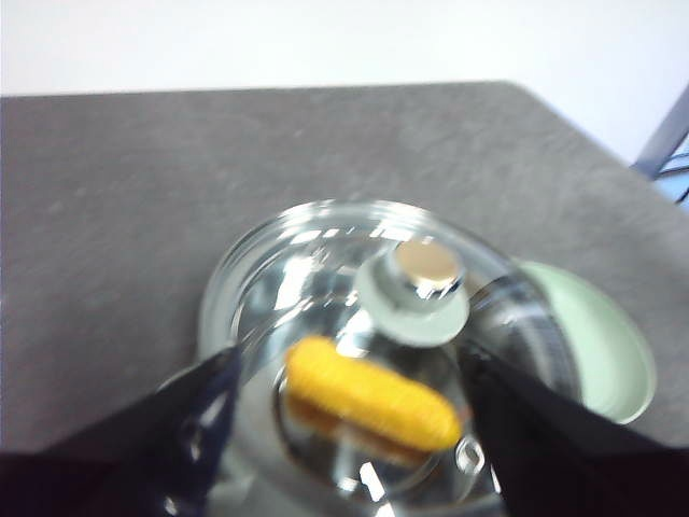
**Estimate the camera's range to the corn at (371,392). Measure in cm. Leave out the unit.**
33

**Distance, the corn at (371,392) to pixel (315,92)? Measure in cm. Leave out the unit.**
61

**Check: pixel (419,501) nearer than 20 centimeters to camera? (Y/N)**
N

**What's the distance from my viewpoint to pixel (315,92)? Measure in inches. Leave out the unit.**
32

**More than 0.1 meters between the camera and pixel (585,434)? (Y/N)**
N

